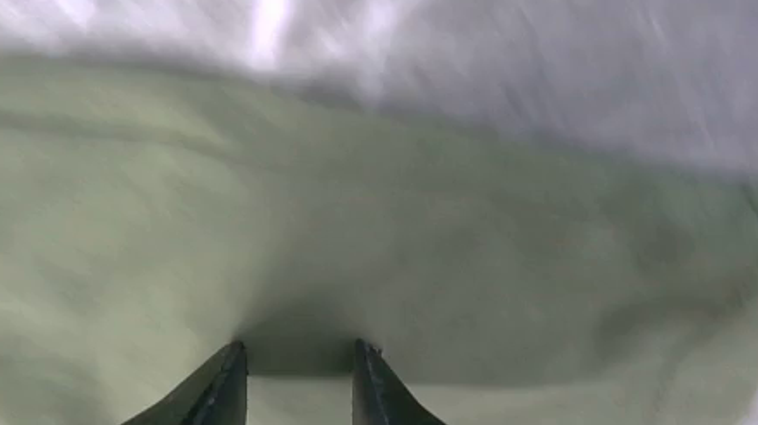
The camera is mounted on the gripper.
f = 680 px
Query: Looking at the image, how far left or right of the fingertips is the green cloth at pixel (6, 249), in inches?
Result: left by 2.3 inches
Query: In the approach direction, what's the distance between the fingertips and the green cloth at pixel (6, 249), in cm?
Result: about 0.9 centimetres
